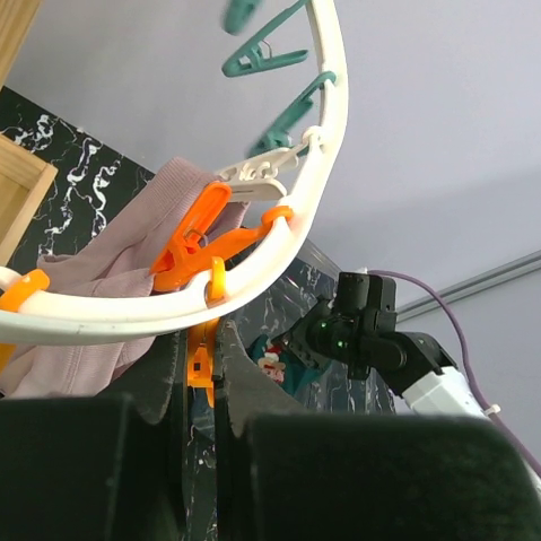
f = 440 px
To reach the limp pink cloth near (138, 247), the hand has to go left.
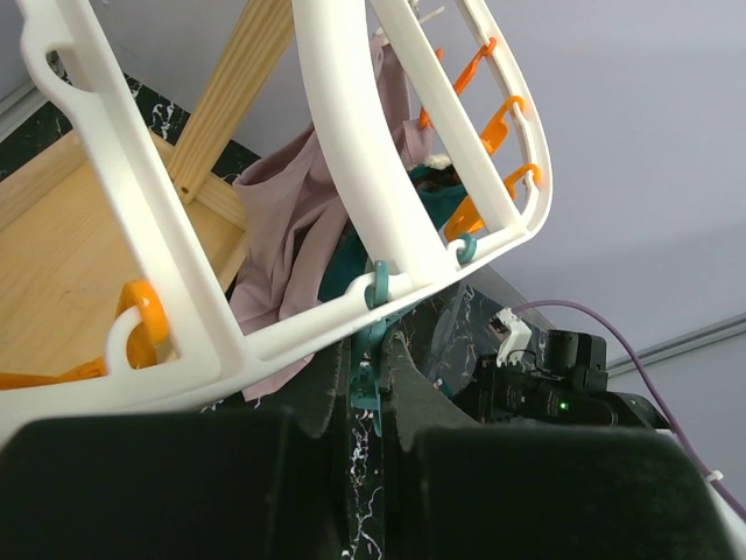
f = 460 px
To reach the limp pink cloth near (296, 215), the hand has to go left.
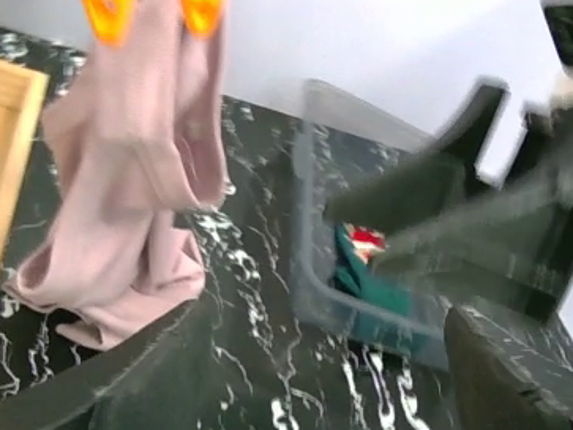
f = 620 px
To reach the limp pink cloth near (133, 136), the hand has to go left.
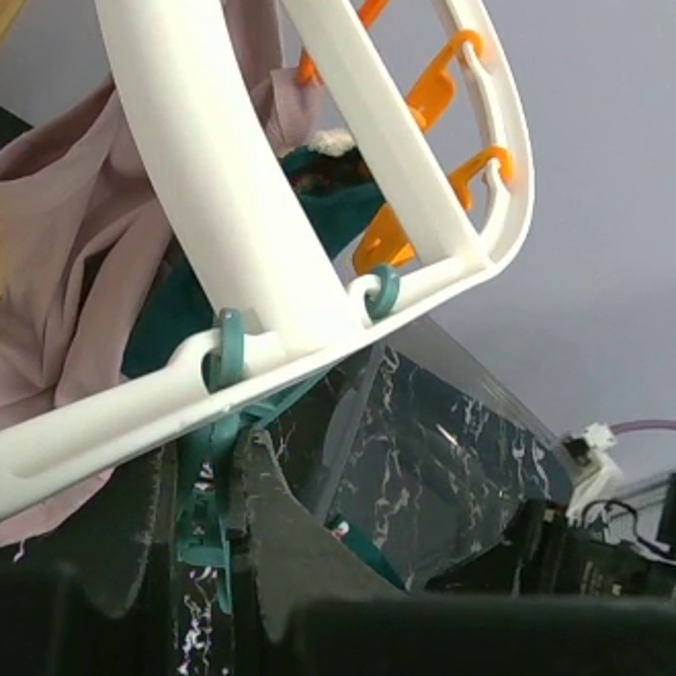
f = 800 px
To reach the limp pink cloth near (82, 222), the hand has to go left.
